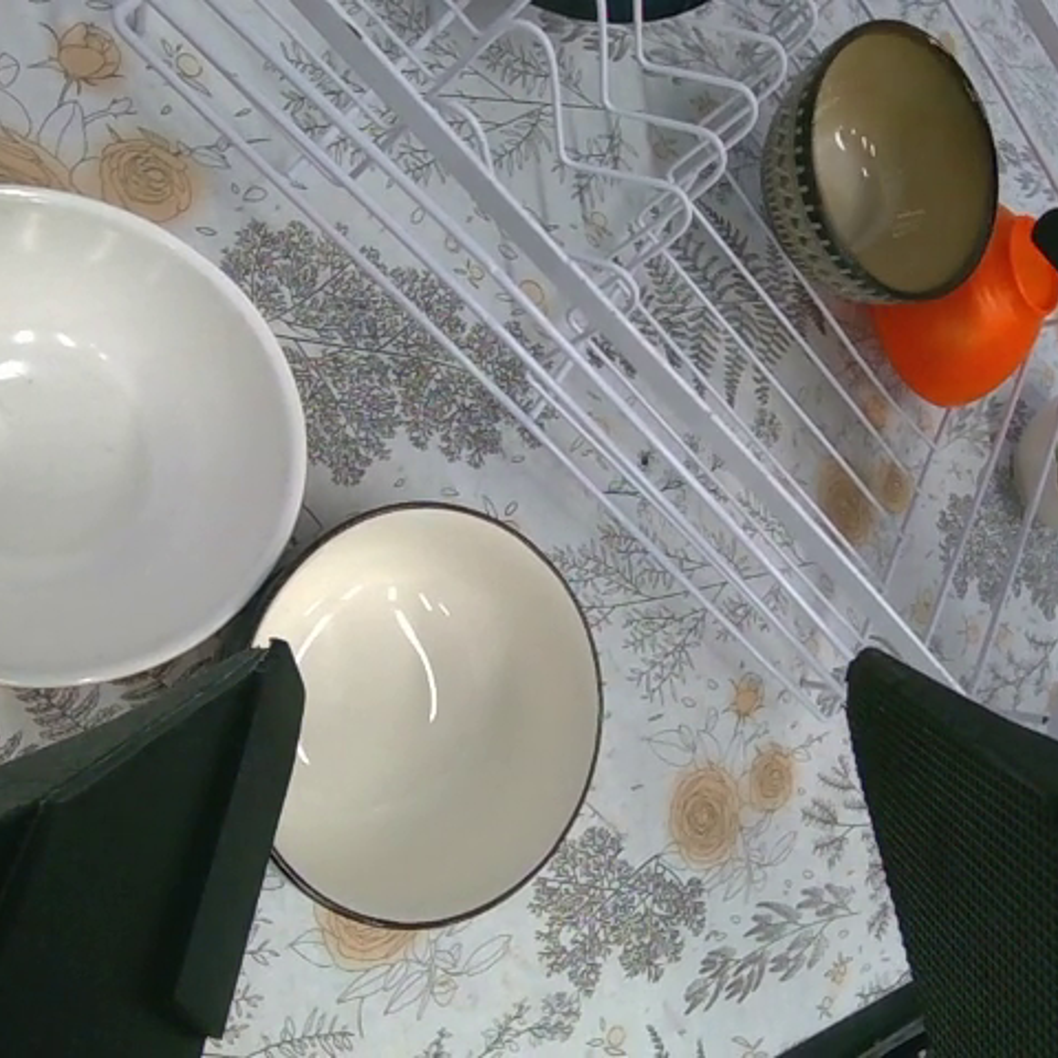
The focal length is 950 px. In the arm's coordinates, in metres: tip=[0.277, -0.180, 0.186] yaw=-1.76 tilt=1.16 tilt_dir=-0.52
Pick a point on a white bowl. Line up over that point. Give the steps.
White bowl: pixel (16, 430)
Going straight down, the gripper lands at: (231, 679)
Offset right in the picture: about -0.064 m
Offset up in the picture: about 0.065 m
Picture right, in the arm's axes = (cos(yaw), sin(yaw)) = (cos(-1.76), sin(-1.76)) = (-0.188, -0.982)
Picture up, in the arm's axes = (-sin(yaw), cos(yaw)) = (0.982, -0.188)
Move = offset right * picture right + offset up * picture up = -0.064 * (-0.188, -0.982) + 0.065 * (0.982, -0.188) = (0.076, 0.051) m
New position = tip + move = (0.277, -0.180) + (0.076, 0.051) = (0.353, -0.129) m
Distance to move = sqrt(0.076^2 + 0.051^2) = 0.092 m
Lined up before moving (within 0.02 m)? 0.092 >= 0.02, so no
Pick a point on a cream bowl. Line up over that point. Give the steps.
Cream bowl: pixel (437, 708)
Going straight down, the gripper lands at: (231, 679)
Offset right in the picture: about 0.068 m
Offset up in the picture: about -0.008 m
Picture right, in the arm's axes = (cos(yaw), sin(yaw)) = (cos(-1.76), sin(-1.76)) = (-0.188, -0.982)
Picture up, in the arm's axes = (-sin(yaw), cos(yaw)) = (0.982, -0.188)
Move = offset right * picture right + offset up * picture up = 0.068 * (-0.188, -0.982) + (-0.008) * (0.982, -0.188) = (-0.021, -0.065) m
New position = tip + move = (0.277, -0.180) + (-0.021, -0.065) = (0.256, -0.245) m
Distance to move = sqrt((-0.021)^2 + (-0.065)^2) = 0.068 m
Lined up before moving (within 0.02 m)? 0.068 >= 0.02, so no
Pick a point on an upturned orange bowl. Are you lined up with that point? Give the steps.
Upturned orange bowl: pixel (964, 331)
Going straight down, the gripper lands at: (231, 679)
Offset right in the picture: about 0.292 m
Offset up in the picture: about 0.160 m
Picture right, in the arm's axes = (cos(yaw), sin(yaw)) = (cos(-1.76), sin(-1.76)) = (-0.188, -0.982)
Picture up, in the arm's axes = (-sin(yaw), cos(yaw)) = (0.982, -0.188)
Move = offset right * picture right + offset up * picture up = 0.292 * (-0.188, -0.982) + 0.160 * (0.982, -0.188) = (0.102, -0.317) m
New position = tip + move = (0.277, -0.180) + (0.102, -0.317) = (0.379, -0.497) m
Distance to move = sqrt(0.102^2 + (-0.317)^2) = 0.333 m
Lined up (within 0.02 m)? 0.333 >= 0.02, so no
